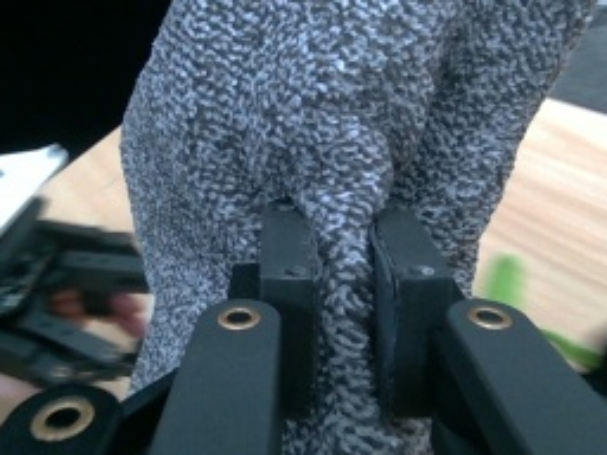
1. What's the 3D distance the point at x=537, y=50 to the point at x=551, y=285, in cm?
25.7
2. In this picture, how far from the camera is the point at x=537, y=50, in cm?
9.5
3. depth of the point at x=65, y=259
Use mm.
259
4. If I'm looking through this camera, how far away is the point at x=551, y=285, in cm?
31.8
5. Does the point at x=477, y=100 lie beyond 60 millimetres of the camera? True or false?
True
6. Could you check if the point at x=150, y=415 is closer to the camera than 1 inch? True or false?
False
